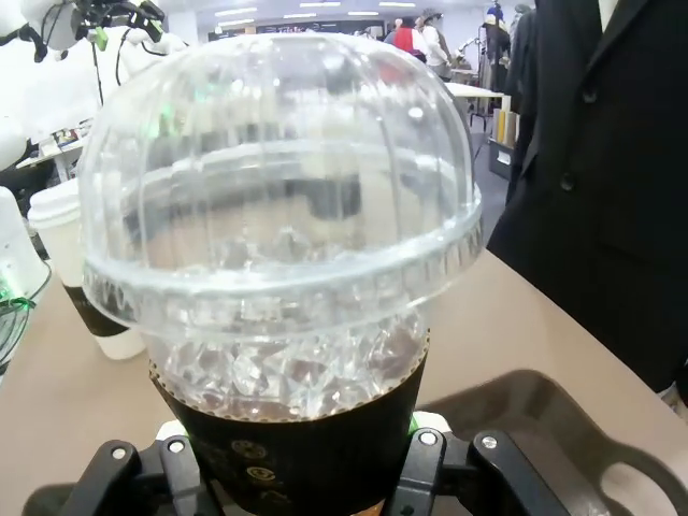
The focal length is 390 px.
Which object, the spot at pixel (544, 438) or the spot at pixel (576, 501), has more distance to the camera? Reply in plain English.
Given the spot at pixel (544, 438) and the spot at pixel (576, 501), the farther one from the lens is the spot at pixel (544, 438).
How far from the camera would you say the spot at pixel (522, 400) is? Reply in plain English.
From where the picture was taken, the spot at pixel (522, 400) is about 9.9 inches away.
Give me the direct distance from the spot at pixel (20, 228) to the spot at pixel (95, 471). Reply in plain English.
The spot at pixel (20, 228) and the spot at pixel (95, 471) are 34.5 inches apart.
Less than 19 inches between the lens and the spot at pixel (44, 479)? True or false?
true
